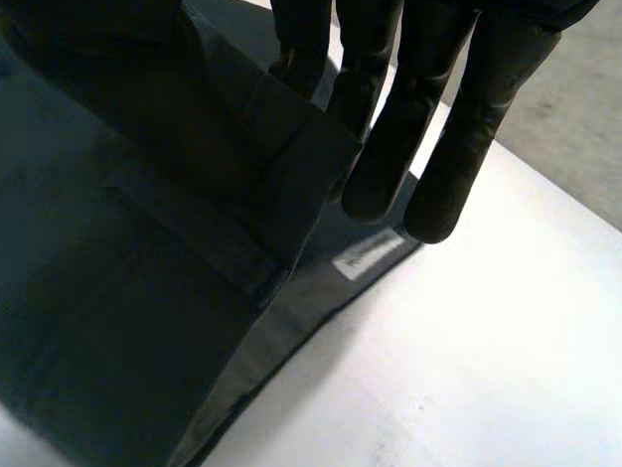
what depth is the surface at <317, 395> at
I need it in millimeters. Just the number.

168

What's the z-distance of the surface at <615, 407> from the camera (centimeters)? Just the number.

25.7

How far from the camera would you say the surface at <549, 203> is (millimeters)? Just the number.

504

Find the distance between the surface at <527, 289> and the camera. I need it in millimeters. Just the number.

313

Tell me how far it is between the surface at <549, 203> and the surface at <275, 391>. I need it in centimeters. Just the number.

48.3

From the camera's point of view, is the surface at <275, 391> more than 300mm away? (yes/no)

no

